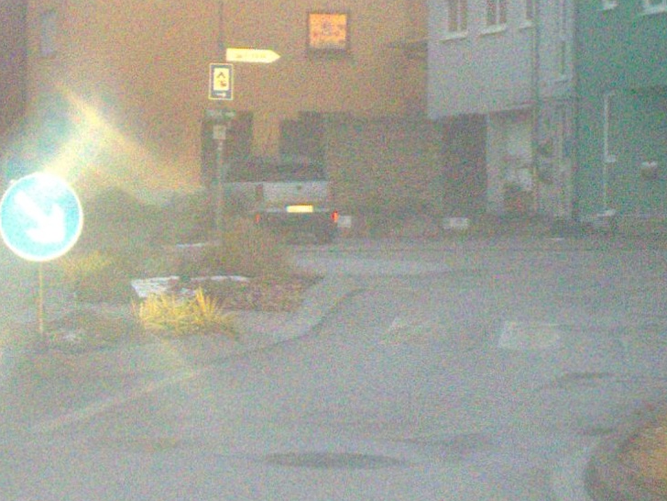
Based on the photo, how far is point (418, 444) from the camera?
55.3 ft

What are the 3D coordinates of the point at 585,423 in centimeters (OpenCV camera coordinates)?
(130, 89, 1632)

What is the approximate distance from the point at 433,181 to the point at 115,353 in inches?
1656

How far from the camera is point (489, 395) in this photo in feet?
68.9

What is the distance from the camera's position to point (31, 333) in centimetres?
2179

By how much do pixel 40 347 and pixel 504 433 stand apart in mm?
4640

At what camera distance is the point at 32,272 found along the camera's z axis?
859 inches

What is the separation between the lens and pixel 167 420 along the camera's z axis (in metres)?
21.8

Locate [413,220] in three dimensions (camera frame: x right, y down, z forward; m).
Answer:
(1.59, -0.60, 62.65)

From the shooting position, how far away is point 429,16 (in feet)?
255

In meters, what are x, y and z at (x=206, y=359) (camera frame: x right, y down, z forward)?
(-0.88, 0.75, 21.85)

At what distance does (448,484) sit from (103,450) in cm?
707

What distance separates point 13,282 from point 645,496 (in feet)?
28.5

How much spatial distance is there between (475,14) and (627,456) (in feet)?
187

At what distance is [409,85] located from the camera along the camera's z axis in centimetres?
7777

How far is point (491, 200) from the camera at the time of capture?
6410cm

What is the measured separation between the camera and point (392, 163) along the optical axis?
208 ft
